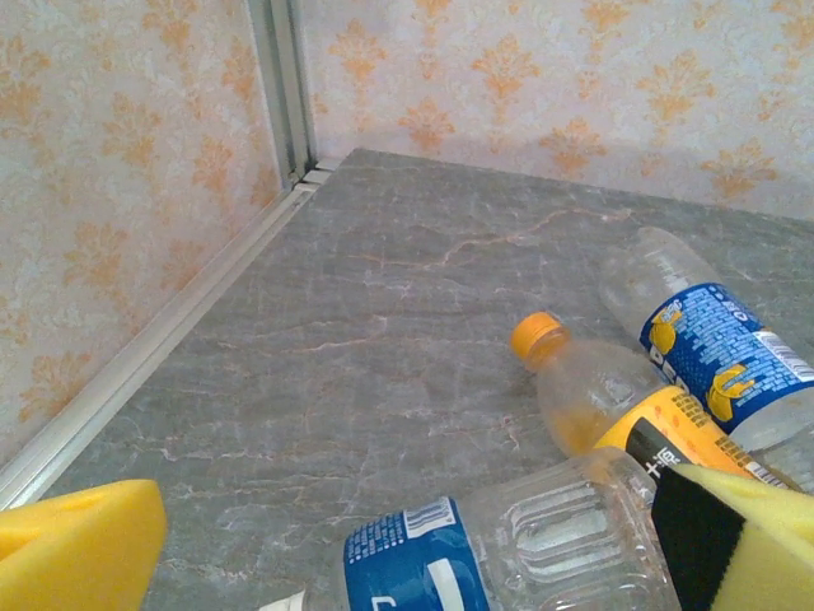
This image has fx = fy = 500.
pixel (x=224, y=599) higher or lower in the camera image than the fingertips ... lower
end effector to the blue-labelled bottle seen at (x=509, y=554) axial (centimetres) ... 5
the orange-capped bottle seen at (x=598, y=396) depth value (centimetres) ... 24
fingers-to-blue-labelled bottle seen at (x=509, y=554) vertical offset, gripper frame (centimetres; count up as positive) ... -8
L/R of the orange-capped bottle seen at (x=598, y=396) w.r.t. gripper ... right
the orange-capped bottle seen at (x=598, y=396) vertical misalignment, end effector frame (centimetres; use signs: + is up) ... -7
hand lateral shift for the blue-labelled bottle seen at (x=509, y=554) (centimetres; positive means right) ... +4
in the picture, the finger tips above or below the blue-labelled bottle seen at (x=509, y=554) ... above
